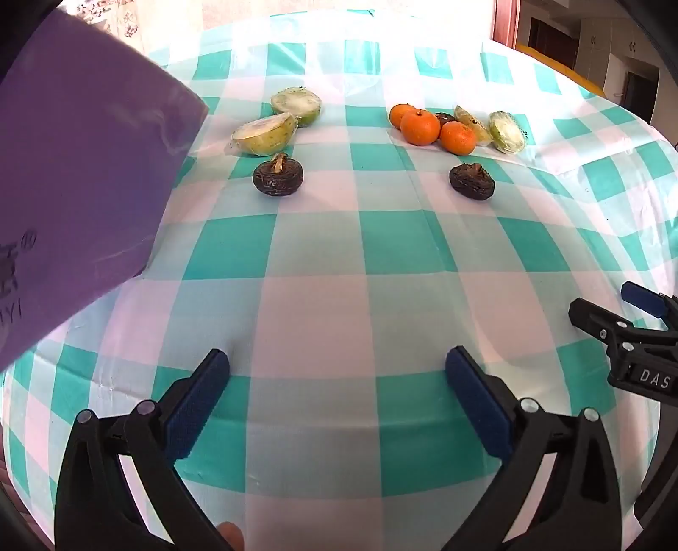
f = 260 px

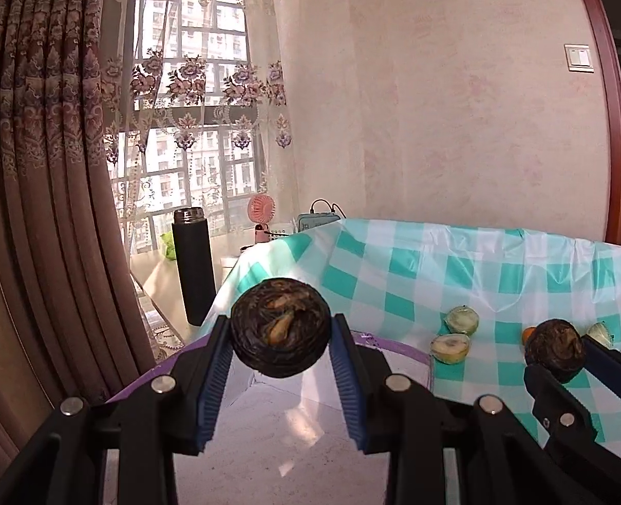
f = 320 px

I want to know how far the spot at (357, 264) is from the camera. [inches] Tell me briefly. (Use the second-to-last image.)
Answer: Roughly 5.9 in.
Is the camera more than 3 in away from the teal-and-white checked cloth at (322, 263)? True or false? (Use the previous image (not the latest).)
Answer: True.
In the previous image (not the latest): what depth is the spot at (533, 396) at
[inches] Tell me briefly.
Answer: Estimated at 3.9 in.
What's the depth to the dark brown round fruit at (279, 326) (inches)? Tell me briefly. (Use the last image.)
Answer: About 4.3 in.
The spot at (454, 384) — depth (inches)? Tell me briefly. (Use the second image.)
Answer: 15.7 in, roughly.
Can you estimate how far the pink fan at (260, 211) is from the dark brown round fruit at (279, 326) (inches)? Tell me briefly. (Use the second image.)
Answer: About 33.0 in.
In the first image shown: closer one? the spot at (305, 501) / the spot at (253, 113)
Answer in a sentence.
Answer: The spot at (305, 501) is the nearer one.
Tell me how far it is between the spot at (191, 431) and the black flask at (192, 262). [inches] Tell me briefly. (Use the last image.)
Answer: Somewhere around 20.0 in.
